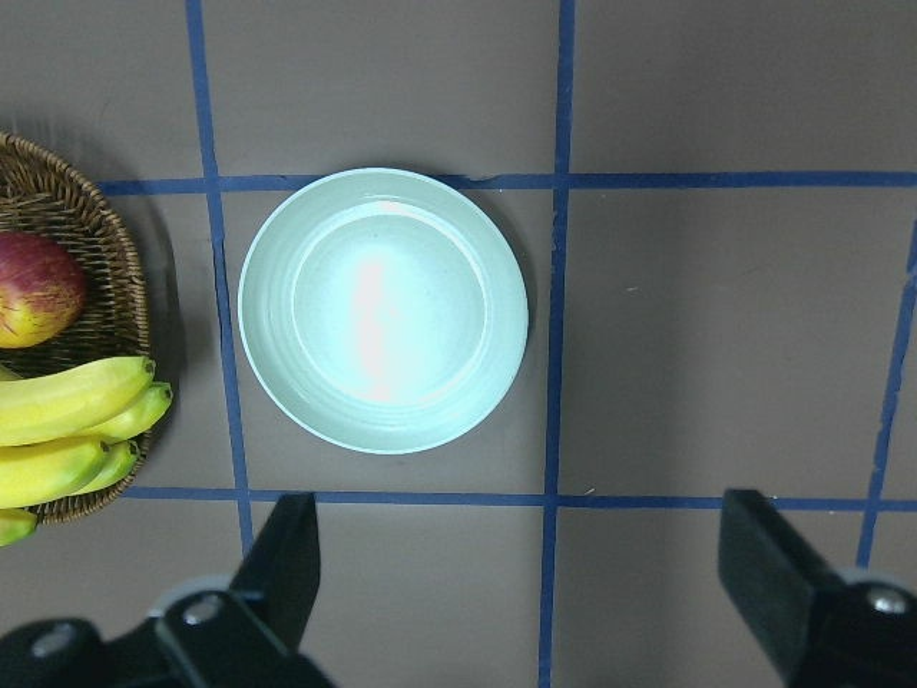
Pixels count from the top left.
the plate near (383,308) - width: 7.7 in.
